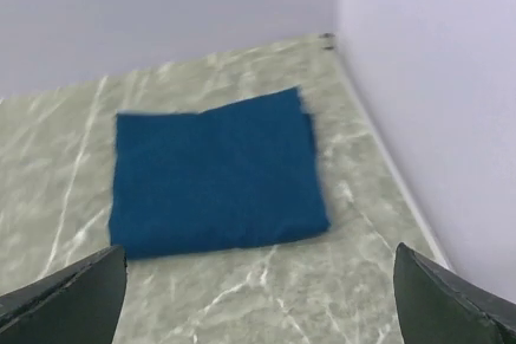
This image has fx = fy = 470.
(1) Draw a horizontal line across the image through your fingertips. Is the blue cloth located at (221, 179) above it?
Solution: Yes.
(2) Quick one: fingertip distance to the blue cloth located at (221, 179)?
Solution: 375 mm.
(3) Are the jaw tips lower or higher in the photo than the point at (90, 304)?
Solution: Higher.
